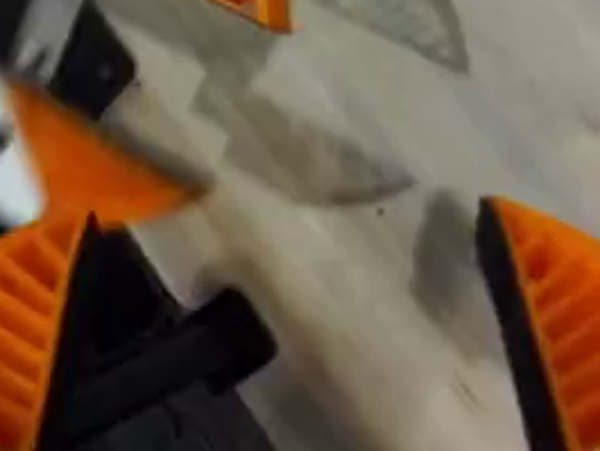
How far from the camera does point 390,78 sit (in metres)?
0.402

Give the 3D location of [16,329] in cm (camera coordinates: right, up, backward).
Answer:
(-5.9, -2.2, -17.0)

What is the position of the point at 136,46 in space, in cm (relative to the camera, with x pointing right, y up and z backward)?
(-9.3, 10.3, -46.7)

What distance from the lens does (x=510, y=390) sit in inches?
15.44

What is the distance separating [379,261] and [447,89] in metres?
0.091

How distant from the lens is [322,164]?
42.3 cm

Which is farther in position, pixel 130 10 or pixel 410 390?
pixel 130 10

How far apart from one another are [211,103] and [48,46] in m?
0.152

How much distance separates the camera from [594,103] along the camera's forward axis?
1.187 ft

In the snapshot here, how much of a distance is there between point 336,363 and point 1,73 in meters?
0.233

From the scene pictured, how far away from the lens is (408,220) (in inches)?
15.97

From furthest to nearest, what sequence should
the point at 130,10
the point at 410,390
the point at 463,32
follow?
the point at 130,10, the point at 410,390, the point at 463,32

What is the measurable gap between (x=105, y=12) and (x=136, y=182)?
0.799ft

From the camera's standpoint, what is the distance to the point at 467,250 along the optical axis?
0.394m

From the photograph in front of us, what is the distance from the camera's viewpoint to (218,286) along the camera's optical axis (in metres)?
0.460

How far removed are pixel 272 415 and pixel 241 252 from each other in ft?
0.296

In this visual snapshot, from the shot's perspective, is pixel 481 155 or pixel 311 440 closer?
pixel 481 155

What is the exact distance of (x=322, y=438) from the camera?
440 mm

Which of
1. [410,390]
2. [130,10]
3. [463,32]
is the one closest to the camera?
[463,32]

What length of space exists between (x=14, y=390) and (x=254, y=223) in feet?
0.950

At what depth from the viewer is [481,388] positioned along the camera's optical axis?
1.309 ft

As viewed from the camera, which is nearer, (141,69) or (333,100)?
(333,100)

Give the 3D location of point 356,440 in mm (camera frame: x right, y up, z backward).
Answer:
(29, -111, -431)
